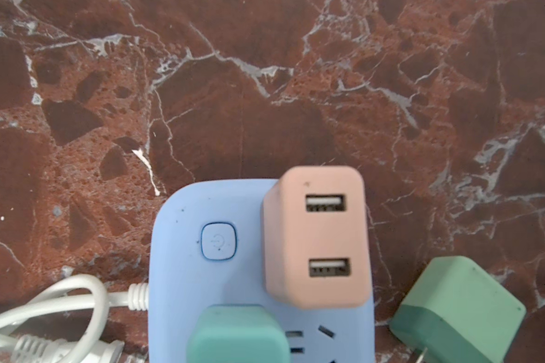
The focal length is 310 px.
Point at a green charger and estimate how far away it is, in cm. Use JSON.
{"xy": [460, 323], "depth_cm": 14.4}
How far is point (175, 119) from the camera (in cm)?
17.4
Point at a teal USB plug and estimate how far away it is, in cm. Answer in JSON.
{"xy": [236, 347], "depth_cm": 7.6}
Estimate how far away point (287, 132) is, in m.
0.178
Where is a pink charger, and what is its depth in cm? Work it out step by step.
Pixel: (315, 236)
Edges: (312, 166), (319, 308)
Apparent span = √((319 - 312)² + (308 - 166)²) = 142 px
Real span ≈ 4.0 cm
Distance = focal length · real span / apparent span = 310 · 4.0 / 142 = 8.7 cm
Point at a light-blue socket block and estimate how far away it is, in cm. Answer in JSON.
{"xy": [181, 289], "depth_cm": 13.3}
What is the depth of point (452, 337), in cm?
14.2
